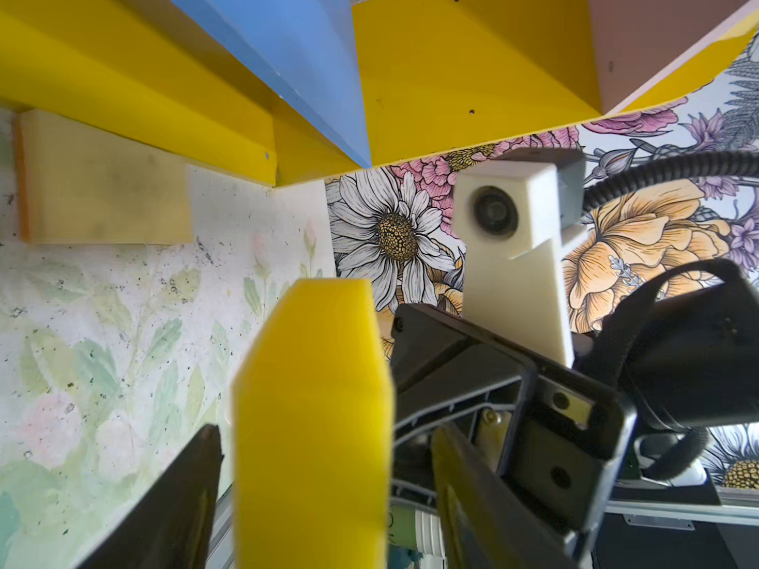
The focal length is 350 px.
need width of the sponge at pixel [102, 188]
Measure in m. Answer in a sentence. A gripper closing on the sponge at pixel [102, 188] needs an opening of about 0.069 m.
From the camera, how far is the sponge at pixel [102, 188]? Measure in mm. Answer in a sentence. The distance from the camera to the sponge at pixel [102, 188] is 222 mm.
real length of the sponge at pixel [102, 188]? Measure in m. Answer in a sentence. A ruler laid along the sponge at pixel [102, 188] would read about 0.112 m.
